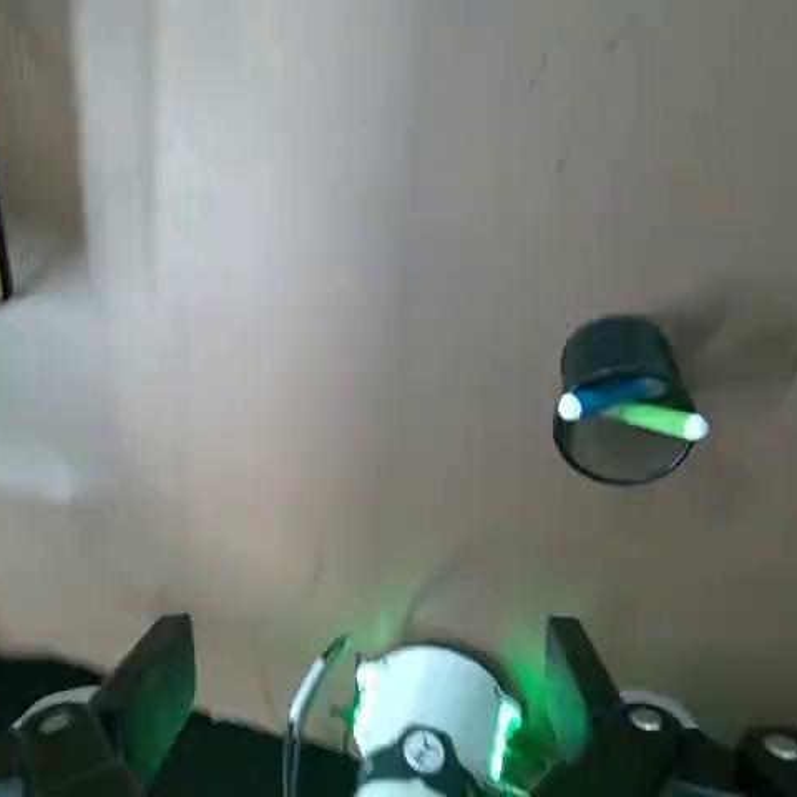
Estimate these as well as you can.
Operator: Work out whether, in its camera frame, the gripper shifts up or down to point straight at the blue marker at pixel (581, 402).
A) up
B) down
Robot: A
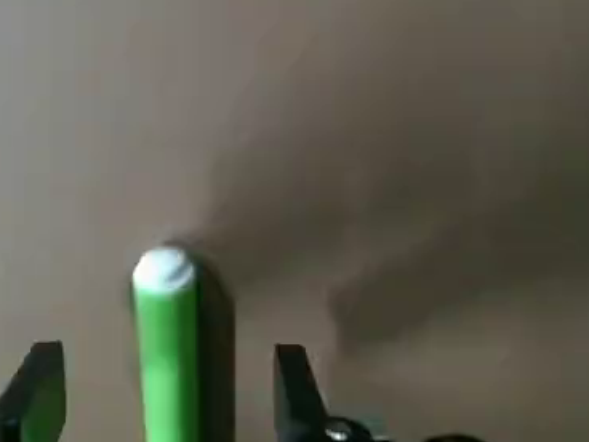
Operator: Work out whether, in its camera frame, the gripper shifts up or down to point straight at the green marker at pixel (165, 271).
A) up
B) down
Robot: A
